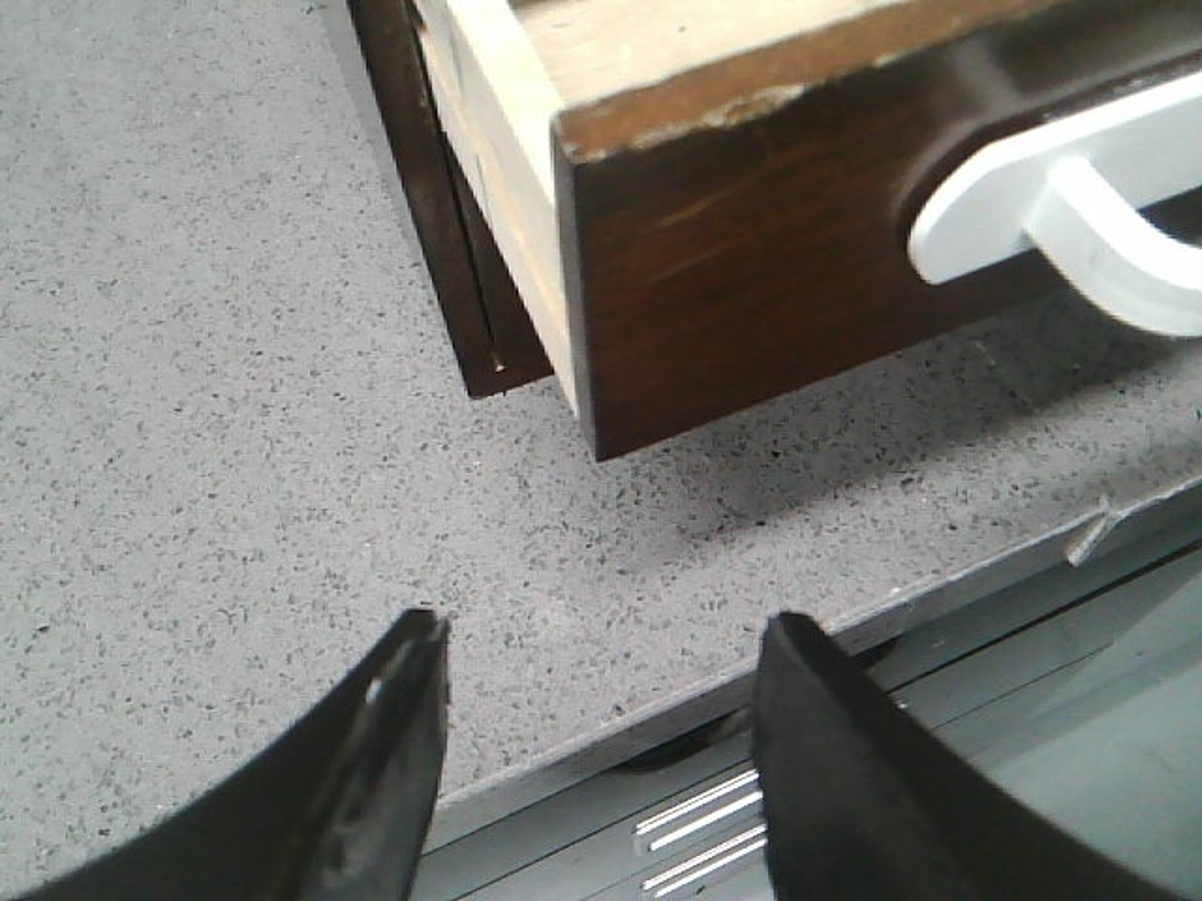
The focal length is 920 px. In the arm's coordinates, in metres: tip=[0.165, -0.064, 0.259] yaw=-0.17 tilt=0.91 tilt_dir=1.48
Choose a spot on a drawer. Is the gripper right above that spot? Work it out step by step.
Drawer: pixel (699, 177)
Where the gripper would land: (635, 837)
Offset right in the picture ≈ 0.014 m
Offset up in the picture ≈ 0.055 m
Picture right, in the arm's axes = (cos(yaw), sin(yaw)) = (cos(-0.17), sin(-0.17)) = (0.986, -0.169)
Picture up, in the arm's axes = (-sin(yaw), cos(yaw)) = (0.169, 0.986)
Move = offset right × picture right + offset up × picture up = 0.014 × (0.986, -0.169) + 0.055 × (0.169, 0.986) = (0.023, 0.052) m
New position = tip + move = (0.165, -0.064) + (0.023, 0.052) = (0.188, -0.012) m
Length of the move = √(0.023² + 0.052²) = 0.057 m
Lined up (within 0.02 m)? 0.057 ≥ 0.02, so no
